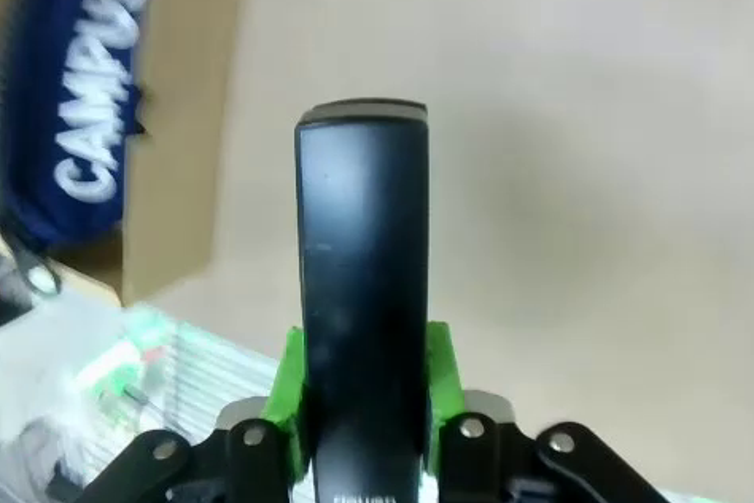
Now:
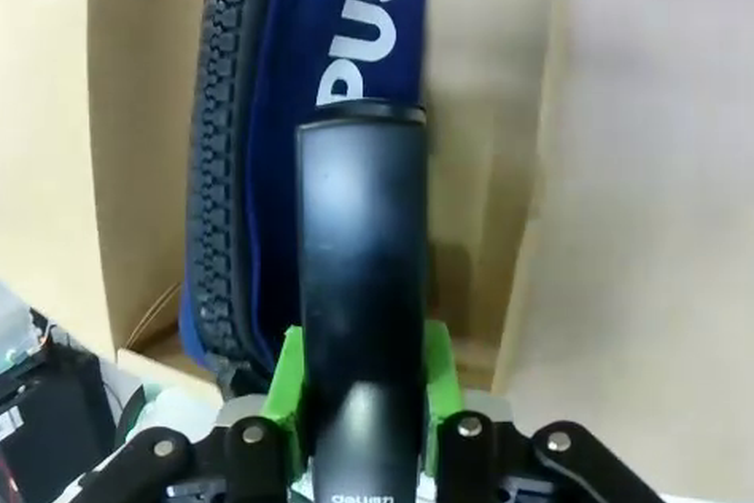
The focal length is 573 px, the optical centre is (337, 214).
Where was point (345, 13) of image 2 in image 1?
[93, 21]
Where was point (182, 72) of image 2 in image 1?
hidden
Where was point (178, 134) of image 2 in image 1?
hidden
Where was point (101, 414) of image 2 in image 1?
hidden
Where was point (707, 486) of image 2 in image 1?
hidden
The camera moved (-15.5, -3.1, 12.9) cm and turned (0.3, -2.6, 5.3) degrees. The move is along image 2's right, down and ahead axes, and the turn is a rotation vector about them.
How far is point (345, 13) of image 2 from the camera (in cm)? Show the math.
In image 1: (93, 21)
Lens distortion: too large to triangulate
Depth ≈ 20.9 cm
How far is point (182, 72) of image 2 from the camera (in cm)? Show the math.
In image 1: hidden, so can't triangulate
Depth ≈ 28.3 cm
